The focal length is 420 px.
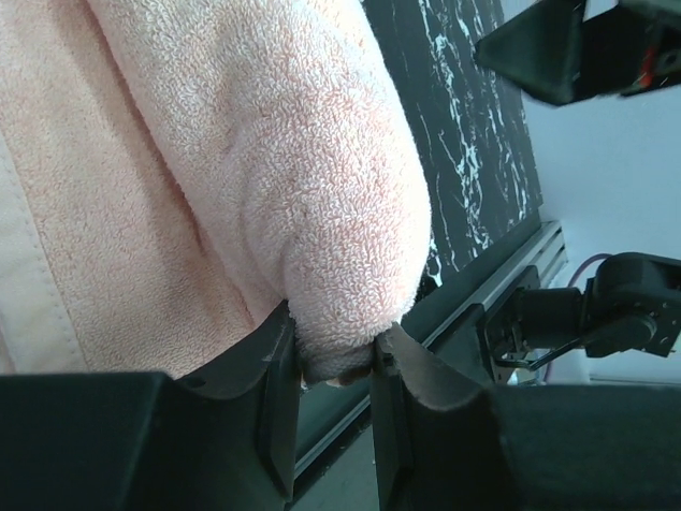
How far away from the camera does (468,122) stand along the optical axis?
1.427ft

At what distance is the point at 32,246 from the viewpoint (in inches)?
5.15

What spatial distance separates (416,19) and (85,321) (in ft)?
1.19

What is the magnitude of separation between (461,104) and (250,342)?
39.6 cm

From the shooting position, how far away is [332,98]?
11.9 centimetres

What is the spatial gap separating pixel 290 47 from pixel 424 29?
312 mm

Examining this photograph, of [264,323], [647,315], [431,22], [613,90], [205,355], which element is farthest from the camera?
[431,22]

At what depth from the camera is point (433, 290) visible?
0.33 metres

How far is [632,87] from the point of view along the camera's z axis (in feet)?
0.74

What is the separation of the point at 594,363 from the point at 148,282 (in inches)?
29.25

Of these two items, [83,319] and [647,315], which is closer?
[83,319]

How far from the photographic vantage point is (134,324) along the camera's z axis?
0.15 meters

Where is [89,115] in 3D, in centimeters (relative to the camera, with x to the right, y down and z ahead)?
(-8.8, -4.9, 14.6)

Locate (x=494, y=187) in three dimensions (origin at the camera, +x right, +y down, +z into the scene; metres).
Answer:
(0.173, -0.076, 0.469)

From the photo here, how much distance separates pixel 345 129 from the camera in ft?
0.39

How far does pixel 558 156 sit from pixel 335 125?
65.2 cm

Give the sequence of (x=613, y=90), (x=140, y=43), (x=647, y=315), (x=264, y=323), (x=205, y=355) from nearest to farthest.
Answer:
(x=264, y=323), (x=140, y=43), (x=205, y=355), (x=613, y=90), (x=647, y=315)

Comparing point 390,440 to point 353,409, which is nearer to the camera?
point 390,440

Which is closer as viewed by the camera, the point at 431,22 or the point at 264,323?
the point at 264,323

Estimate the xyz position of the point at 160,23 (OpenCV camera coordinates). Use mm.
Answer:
(-58, -76, 136)

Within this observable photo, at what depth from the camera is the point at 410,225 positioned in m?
0.12

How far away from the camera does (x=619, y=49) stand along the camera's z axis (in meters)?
0.23

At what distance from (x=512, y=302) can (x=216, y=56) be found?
387mm
